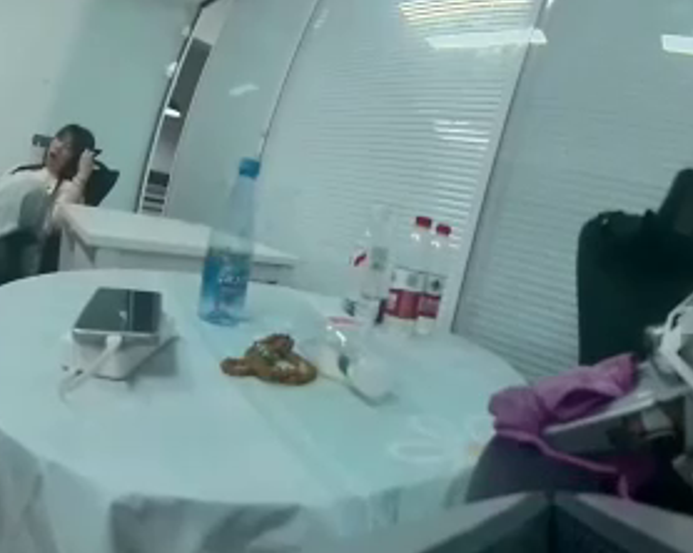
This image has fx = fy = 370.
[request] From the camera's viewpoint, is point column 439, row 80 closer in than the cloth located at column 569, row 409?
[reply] No.
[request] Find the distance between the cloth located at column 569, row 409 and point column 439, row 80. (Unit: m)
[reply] Approximately 1.079 meters.
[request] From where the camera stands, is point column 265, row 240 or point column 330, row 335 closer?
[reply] Point column 330, row 335.
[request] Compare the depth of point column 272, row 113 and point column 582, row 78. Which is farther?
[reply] Point column 272, row 113.
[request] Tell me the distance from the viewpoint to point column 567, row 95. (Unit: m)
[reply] Approximately 0.774 meters.
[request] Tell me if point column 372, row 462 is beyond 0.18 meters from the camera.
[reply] Yes.
